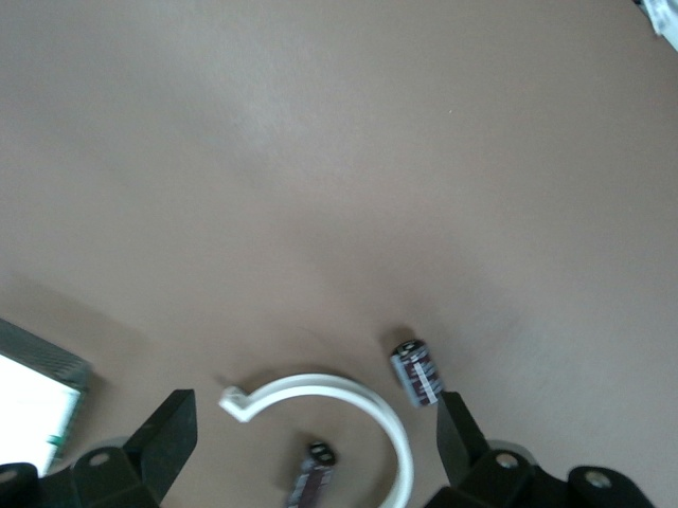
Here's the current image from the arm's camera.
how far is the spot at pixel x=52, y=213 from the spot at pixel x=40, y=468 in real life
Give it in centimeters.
Around 21 cm
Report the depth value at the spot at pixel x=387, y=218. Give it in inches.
Around 13 in
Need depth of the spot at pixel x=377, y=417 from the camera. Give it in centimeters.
Around 34 cm
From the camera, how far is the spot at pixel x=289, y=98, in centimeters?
Around 32 cm
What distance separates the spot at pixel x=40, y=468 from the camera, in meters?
Around 0.33 m
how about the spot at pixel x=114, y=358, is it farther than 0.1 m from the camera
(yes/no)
Yes
